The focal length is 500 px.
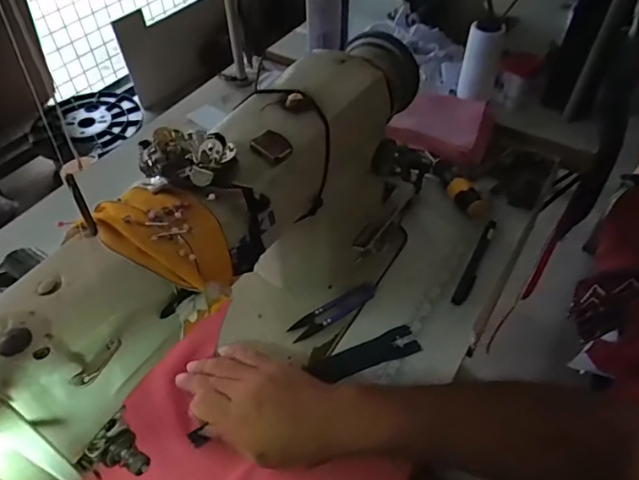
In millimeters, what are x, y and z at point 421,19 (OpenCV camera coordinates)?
(167, -363, 822)

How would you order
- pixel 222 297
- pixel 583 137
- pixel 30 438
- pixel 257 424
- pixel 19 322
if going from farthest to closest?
pixel 583 137 → pixel 257 424 → pixel 222 297 → pixel 19 322 → pixel 30 438

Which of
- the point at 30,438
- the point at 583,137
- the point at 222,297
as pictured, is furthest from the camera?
the point at 583,137

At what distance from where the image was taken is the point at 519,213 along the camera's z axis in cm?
60.8

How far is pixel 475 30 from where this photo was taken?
656 millimetres

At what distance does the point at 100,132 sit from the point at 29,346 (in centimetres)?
148.6

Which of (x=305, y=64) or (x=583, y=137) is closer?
(x=305, y=64)

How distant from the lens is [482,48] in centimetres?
66.1

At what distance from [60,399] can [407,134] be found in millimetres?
544

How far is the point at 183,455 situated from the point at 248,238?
212mm

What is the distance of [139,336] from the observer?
0.969ft

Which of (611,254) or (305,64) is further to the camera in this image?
(611,254)

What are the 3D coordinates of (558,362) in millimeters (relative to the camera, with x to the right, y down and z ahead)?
(559, 286, 1172)

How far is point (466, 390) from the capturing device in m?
0.395

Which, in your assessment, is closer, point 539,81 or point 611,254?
point 539,81

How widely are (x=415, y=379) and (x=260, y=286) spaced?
0.190 meters

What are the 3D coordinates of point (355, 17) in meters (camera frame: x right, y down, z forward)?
(0.075, -0.466, 1.047)

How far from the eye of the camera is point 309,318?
51.7 cm

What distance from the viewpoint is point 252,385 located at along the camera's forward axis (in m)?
0.417

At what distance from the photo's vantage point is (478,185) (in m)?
0.634

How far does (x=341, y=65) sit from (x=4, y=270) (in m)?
0.322

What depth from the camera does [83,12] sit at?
1.700 metres

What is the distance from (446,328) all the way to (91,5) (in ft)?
5.772
